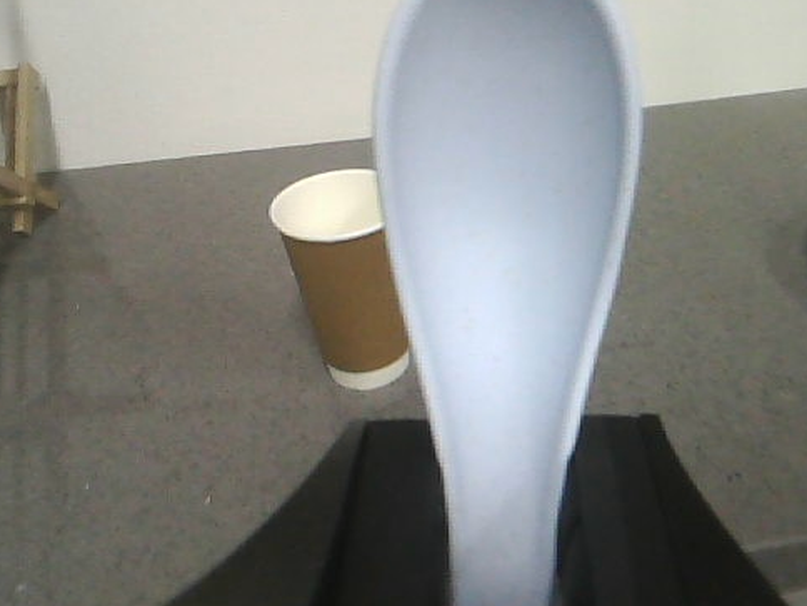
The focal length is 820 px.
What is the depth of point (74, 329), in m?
0.64
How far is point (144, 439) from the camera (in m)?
0.54
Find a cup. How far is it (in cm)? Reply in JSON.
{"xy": [327, 219], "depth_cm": 56.6}
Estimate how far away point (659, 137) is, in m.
0.88
